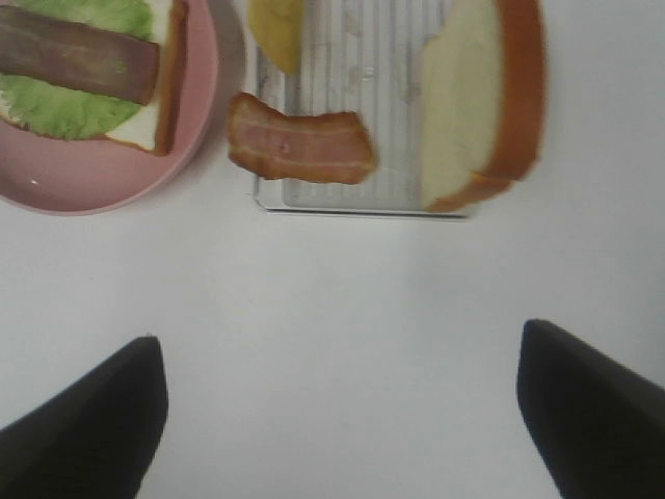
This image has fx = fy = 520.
**Question:** Which sits closer to the camera, the surface at 593,370 or the surface at 9,184, in this frame?
**Answer:** The surface at 593,370.

**Question:** What's the range from the camera to the bacon located at 302,151 in centimeters? No need to be exact.
**Answer:** Approx. 35 cm.

**Question:** Range to the surface at 1,75 in centimeters? No need to be exact.
**Answer:** Approx. 36 cm.

**Question:** How far away does the surface at 536,458 sit from the point where this was shot in centimeters? No need to be exact.
**Answer:** Approx. 33 cm.

**Question:** Tell me the distance from the viewpoint to the surface at 194,403. In centimeters, please. No need to be exact.
**Answer:** Approx. 36 cm.

**Question:** Let me check the distance from the bacon located at 302,151 to the surface at 536,458. In centimeters, please. No need to be exact.
**Answer:** Approx. 25 cm.

**Question:** Work out how far the surface at 111,33 is from the camera's viewpoint. In centimeters, please. No need to be exact.
**Answer:** Approx. 35 cm.

**Question:** I want to know how far the surface at 134,88 is from the camera. In centimeters, please. No need to be exact.
**Answer:** Approx. 34 cm.

